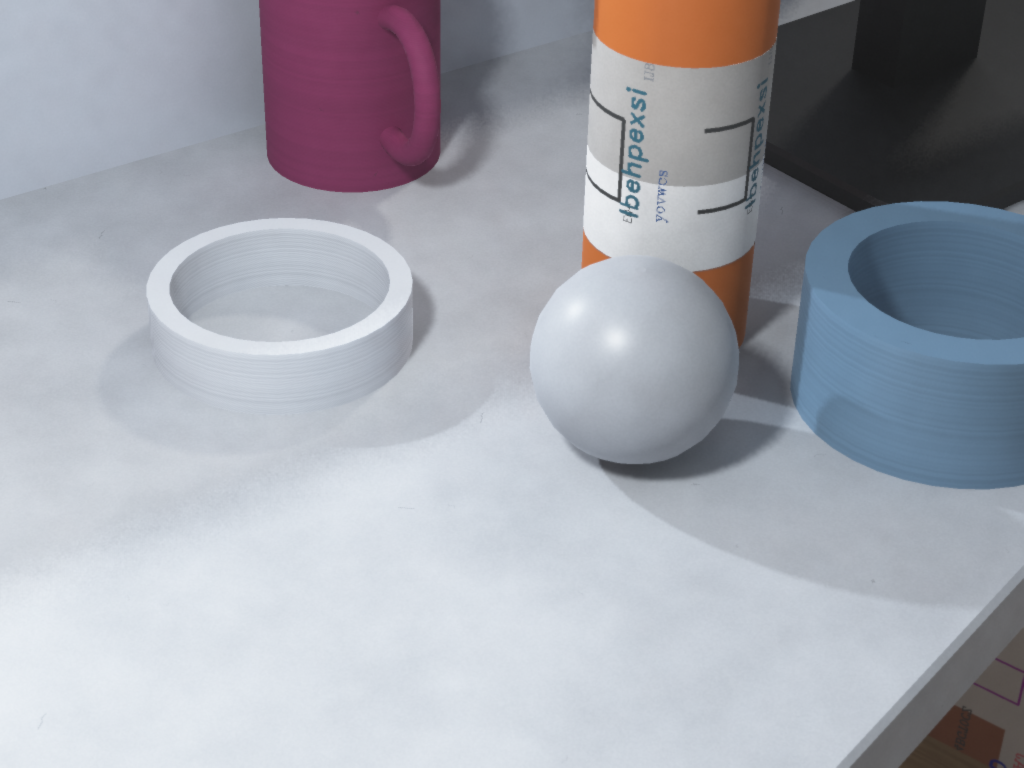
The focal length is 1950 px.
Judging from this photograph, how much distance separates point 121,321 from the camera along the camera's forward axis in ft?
2.290

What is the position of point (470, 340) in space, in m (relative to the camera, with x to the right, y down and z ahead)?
(-0.015, -0.015, 0.693)

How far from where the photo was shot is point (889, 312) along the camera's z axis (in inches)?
27.23

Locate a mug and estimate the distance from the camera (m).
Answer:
(351, 91), 0.757 m

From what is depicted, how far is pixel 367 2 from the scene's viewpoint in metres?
0.737

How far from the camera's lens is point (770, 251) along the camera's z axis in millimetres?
750

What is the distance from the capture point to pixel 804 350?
648mm

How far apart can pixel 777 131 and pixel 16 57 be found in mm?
308

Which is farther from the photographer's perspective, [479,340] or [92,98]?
[92,98]

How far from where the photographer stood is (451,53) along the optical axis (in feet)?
2.866

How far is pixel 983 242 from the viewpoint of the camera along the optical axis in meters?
0.676

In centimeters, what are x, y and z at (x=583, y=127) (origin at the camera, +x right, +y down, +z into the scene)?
(3.1, -11.0, 83.4)

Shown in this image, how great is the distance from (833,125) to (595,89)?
207 mm

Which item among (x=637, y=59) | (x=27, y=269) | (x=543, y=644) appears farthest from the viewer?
(x=27, y=269)

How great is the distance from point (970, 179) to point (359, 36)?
0.819 ft

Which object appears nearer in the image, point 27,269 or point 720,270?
point 720,270

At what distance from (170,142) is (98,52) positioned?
0.055 meters

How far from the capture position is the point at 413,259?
73.9 cm
